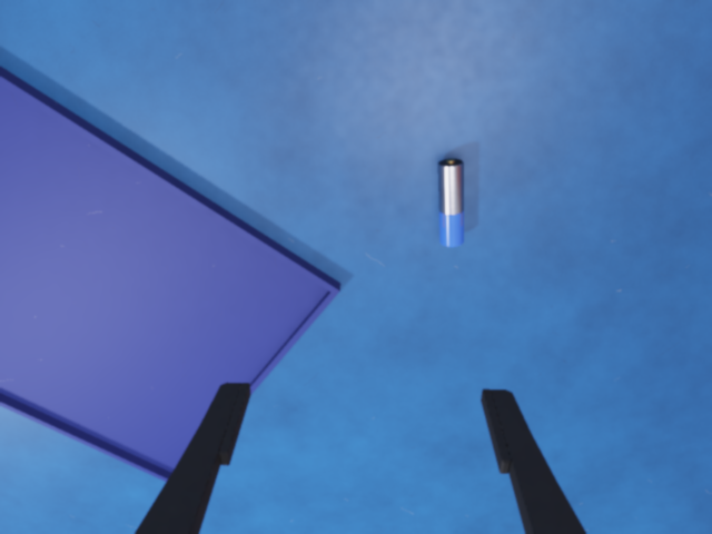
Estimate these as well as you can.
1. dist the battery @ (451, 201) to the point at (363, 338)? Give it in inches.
About 4.7 in apart.
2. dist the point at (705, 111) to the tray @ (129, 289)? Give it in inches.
About 14.1 in apart.
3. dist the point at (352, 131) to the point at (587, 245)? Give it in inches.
About 6.4 in apart.
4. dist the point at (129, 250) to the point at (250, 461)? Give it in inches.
About 8.0 in apart.
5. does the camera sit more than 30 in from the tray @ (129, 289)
No
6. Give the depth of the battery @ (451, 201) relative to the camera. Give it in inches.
It's about 11.6 in away.
